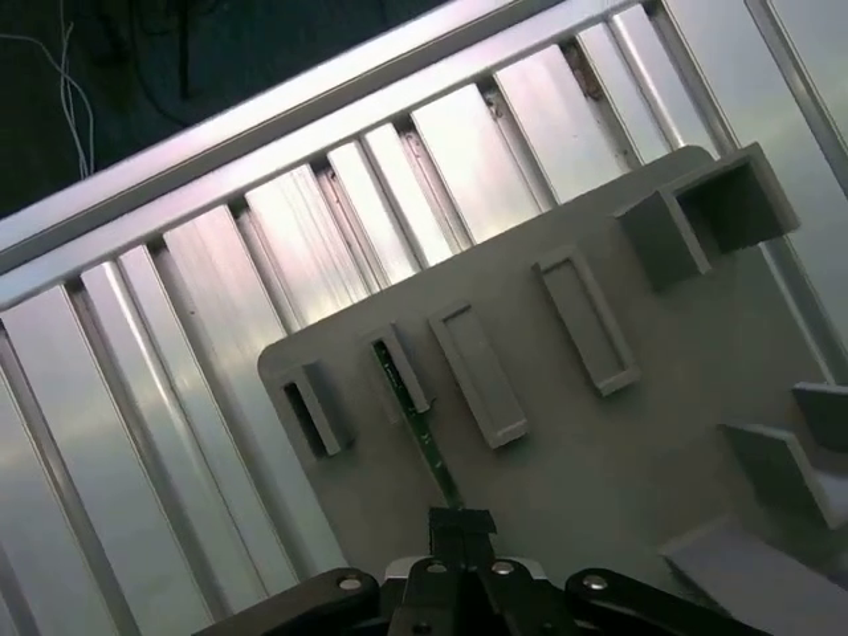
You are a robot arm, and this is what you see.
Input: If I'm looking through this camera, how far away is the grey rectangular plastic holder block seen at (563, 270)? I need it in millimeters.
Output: 205 millimeters
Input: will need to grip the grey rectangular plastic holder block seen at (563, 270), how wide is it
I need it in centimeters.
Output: 1.8 centimeters
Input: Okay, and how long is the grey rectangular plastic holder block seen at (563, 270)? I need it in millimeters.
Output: 58 millimeters
